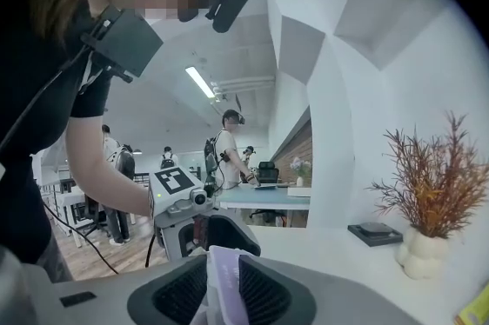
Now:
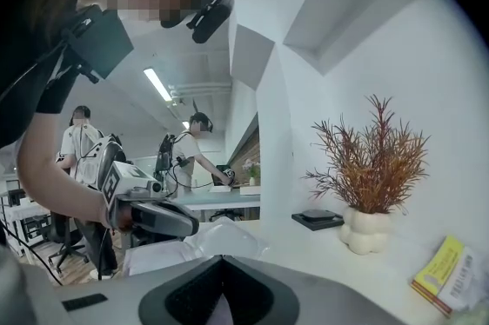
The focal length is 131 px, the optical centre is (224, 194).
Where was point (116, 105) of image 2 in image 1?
[161, 104]
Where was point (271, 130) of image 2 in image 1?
[328, 129]
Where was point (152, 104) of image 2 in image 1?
[196, 101]
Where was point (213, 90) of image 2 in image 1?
[256, 85]
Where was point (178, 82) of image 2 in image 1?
[221, 78]
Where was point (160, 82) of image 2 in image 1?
[202, 79]
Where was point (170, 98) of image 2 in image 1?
[213, 95]
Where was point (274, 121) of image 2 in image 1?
[331, 119]
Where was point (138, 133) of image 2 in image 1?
[183, 129]
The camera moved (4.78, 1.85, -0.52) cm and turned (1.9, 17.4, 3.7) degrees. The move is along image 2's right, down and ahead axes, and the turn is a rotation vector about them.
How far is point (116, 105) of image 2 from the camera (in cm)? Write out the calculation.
In image 1: (161, 104)
Lens distortion: too large to triangulate
Depth by eye ~ 272.3 cm
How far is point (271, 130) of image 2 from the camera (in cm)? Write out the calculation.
In image 1: (328, 129)
Lens distortion: too large to triangulate
Depth by eye ~ 56.5 cm
